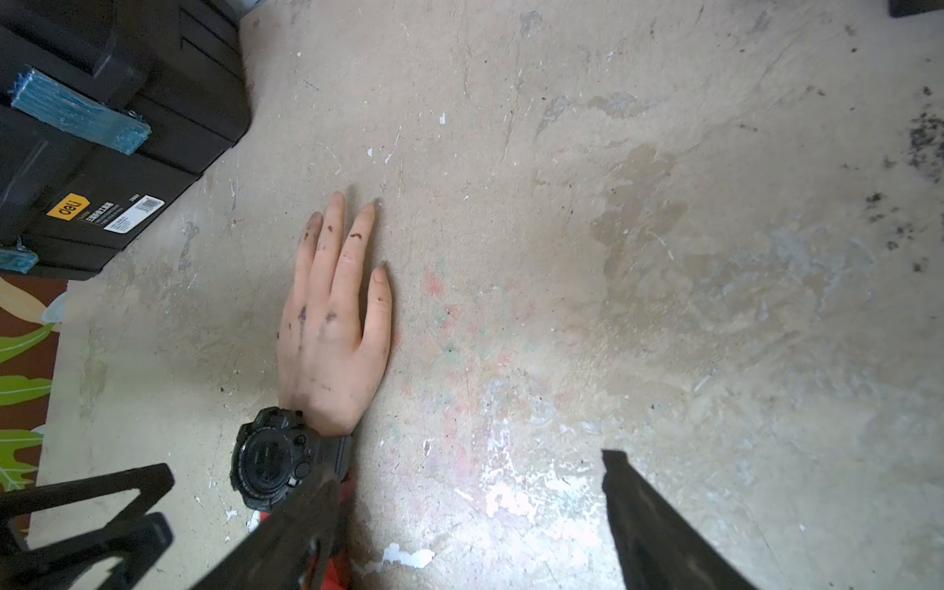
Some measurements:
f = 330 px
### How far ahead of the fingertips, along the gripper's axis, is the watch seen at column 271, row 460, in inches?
Roughly 3.0in ahead of the tips.

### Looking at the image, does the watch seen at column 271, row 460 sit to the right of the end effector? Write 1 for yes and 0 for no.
0

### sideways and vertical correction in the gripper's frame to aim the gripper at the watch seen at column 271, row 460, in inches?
The gripper should go 4.8in left and 3.5in down.

